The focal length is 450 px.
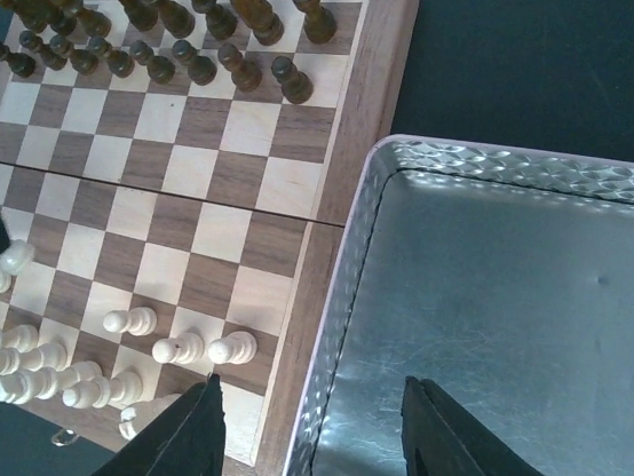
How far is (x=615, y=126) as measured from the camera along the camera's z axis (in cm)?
21.2

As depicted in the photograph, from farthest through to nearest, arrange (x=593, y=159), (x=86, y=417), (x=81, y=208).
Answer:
1. (x=81, y=208)
2. (x=86, y=417)
3. (x=593, y=159)

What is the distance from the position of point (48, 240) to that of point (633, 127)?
322 mm

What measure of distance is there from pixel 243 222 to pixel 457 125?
0.121 metres

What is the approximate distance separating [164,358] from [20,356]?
89 mm

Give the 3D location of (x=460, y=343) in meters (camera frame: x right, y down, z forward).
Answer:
(0.067, 0.050, 0.211)

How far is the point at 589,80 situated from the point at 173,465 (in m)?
0.243

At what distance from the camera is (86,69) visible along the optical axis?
281mm

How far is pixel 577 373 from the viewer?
19.5 centimetres

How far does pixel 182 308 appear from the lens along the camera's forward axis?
234mm

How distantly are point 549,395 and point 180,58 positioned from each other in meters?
0.241

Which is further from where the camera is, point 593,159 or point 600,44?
point 600,44

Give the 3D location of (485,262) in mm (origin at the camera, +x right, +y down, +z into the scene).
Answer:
(79, 12, 214)

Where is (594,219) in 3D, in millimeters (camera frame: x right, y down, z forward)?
(124, -8, 204)

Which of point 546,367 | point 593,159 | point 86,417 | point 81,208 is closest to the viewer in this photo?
point 593,159

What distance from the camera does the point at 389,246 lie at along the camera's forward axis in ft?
0.751

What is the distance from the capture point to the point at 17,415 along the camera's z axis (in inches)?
11.24

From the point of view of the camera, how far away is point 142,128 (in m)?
0.264

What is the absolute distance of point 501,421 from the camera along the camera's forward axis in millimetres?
200

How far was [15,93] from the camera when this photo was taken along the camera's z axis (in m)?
0.304

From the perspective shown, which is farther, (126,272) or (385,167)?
(126,272)

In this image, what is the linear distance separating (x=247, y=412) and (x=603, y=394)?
6.20 inches
